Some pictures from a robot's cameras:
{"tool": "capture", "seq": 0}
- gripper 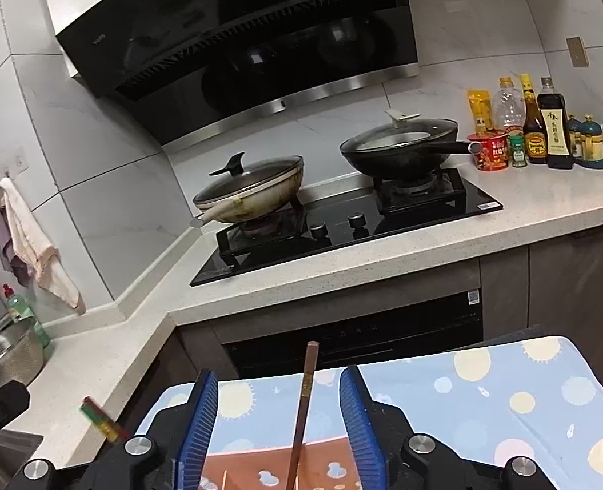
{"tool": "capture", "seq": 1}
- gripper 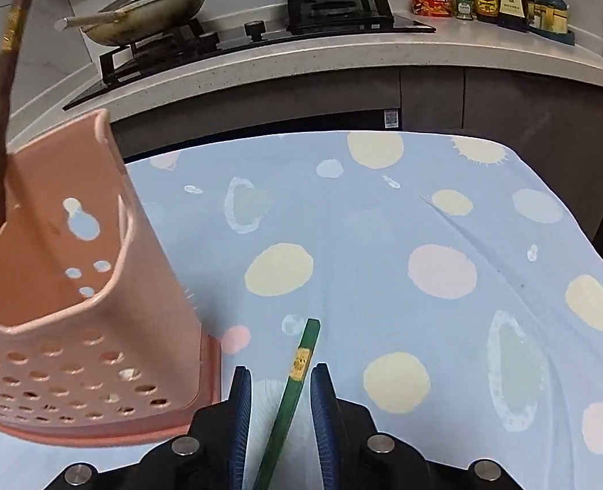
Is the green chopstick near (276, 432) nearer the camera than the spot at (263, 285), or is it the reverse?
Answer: green chopstick near (276, 432)
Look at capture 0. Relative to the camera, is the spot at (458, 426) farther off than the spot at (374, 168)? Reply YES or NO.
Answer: NO
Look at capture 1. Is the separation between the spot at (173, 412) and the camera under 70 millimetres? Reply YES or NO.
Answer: NO
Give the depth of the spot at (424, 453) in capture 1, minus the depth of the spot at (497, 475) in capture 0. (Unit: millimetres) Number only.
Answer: 71
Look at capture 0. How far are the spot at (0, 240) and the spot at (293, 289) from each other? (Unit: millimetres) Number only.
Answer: 753
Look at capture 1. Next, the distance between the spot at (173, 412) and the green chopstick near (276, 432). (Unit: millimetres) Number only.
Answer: 50
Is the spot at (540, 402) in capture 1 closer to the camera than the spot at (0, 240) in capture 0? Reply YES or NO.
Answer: YES
